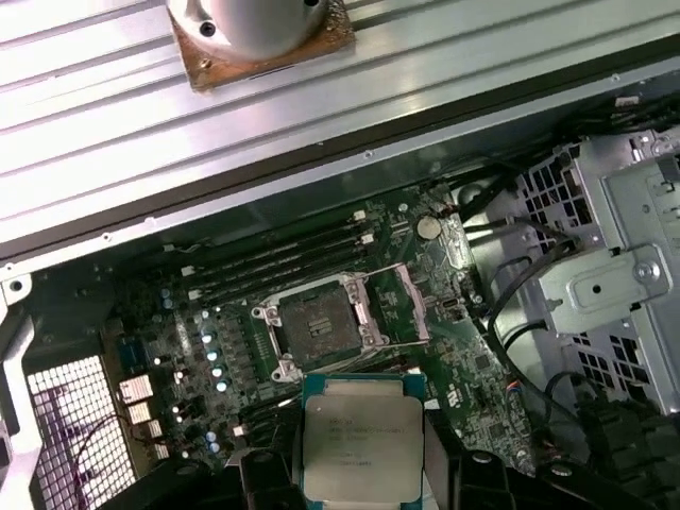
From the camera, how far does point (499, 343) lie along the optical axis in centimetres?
35.0

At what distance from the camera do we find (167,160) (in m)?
0.383

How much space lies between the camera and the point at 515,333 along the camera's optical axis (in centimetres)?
36.6

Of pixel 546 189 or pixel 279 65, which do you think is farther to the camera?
pixel 279 65

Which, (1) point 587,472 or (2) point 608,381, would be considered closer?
(1) point 587,472

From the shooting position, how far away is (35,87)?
15.17 inches

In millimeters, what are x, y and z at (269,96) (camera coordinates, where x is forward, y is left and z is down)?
(390, 64, -151)

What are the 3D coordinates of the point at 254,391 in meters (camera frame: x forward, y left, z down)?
(0.351, 0.070, 0.110)

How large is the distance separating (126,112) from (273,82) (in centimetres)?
13.8

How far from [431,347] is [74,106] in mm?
389

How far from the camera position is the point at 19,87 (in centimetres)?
38.5

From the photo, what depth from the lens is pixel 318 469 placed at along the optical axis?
0.494ft

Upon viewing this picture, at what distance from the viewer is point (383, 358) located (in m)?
0.354

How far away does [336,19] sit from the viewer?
38.5cm

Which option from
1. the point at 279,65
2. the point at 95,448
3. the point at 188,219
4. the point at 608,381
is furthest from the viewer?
the point at 279,65

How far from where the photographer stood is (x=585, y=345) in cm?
34.9

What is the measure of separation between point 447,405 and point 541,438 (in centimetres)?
8.4

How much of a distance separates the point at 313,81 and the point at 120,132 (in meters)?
0.184

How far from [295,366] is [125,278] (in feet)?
0.517

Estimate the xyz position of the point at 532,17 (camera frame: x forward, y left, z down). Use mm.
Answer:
(399, -186, -231)

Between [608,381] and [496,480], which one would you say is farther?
[608,381]

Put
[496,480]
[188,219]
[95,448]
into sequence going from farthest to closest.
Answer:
[95,448], [188,219], [496,480]

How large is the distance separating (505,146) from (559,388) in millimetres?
218
